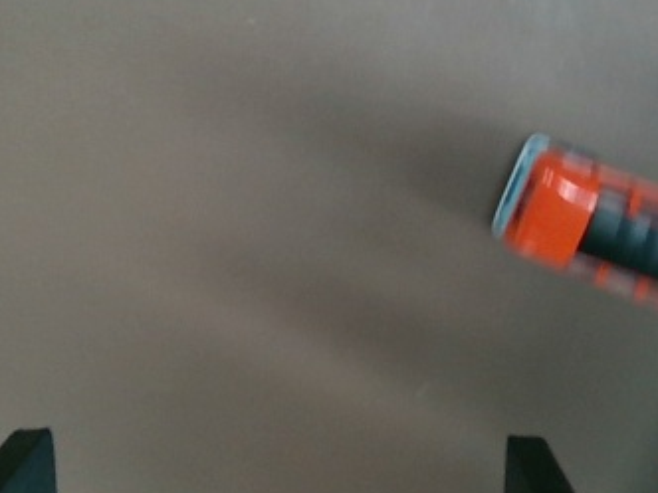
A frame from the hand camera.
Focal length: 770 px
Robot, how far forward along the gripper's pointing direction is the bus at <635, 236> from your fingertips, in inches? Something like 6.5 in.
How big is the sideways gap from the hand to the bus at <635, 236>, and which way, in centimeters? Roughly 14.0 cm right.
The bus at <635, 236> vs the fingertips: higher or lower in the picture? The bus at <635, 236> is higher in the picture.
